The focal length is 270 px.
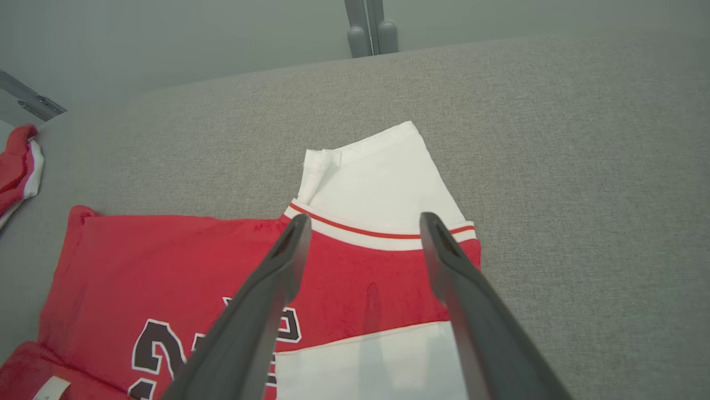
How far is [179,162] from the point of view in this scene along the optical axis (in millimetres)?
317

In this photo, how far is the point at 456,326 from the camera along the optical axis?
0.244 ft

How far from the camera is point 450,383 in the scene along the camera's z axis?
0.173 metres

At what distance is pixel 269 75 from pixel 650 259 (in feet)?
1.468

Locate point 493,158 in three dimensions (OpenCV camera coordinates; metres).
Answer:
(0.127, -0.037, 0.250)

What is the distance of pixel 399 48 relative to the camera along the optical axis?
62.7 centimetres

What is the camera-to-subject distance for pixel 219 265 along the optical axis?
24.2 centimetres

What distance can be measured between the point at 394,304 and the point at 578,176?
0.190 meters

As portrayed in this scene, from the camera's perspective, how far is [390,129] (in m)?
0.281

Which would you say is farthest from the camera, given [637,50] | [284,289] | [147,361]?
[637,50]

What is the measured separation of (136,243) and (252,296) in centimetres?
27.2

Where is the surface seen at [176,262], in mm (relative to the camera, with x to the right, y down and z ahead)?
(-165, 59, 251)

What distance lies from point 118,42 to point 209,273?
0.729 metres

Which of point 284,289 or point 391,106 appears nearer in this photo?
point 284,289

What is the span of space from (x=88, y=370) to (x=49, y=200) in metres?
0.246

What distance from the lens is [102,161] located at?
349 mm

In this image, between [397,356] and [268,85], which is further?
[268,85]

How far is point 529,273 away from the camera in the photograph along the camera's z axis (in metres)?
0.204

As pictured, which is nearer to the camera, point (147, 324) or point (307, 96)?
point (147, 324)

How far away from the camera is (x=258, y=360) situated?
64 millimetres

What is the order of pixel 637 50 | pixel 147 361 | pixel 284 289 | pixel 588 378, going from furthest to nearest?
pixel 637 50 → pixel 147 361 → pixel 588 378 → pixel 284 289

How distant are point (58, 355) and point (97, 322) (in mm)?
52

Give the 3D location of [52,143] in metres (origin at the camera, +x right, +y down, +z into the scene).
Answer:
(-0.472, -0.086, 0.403)
